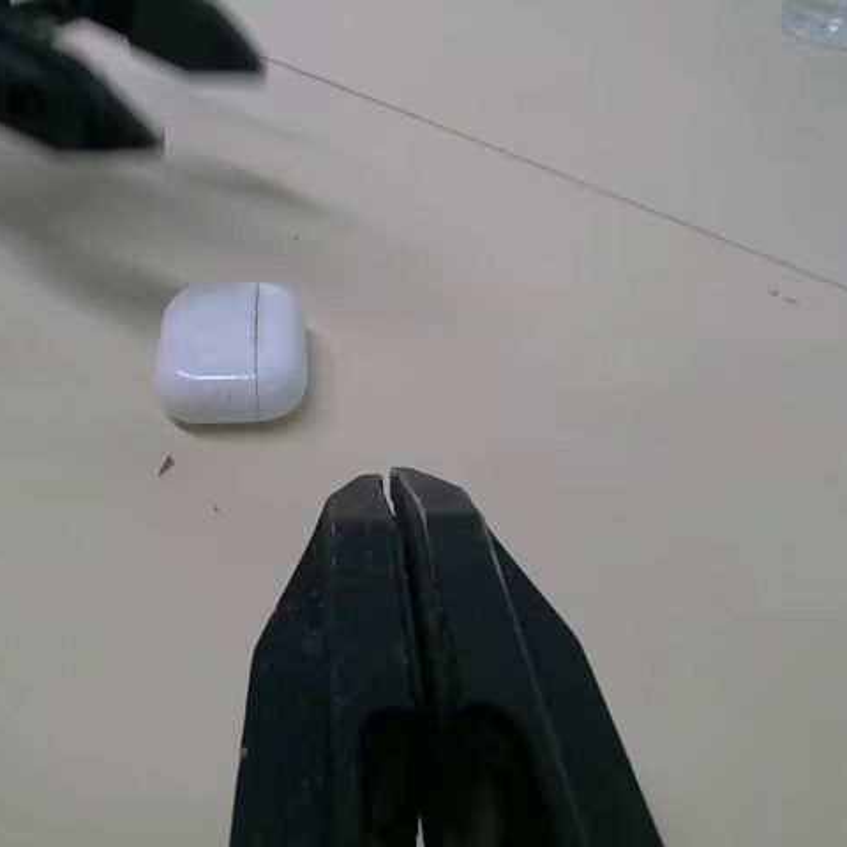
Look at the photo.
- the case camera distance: 7.5 in
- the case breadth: 1.7 in
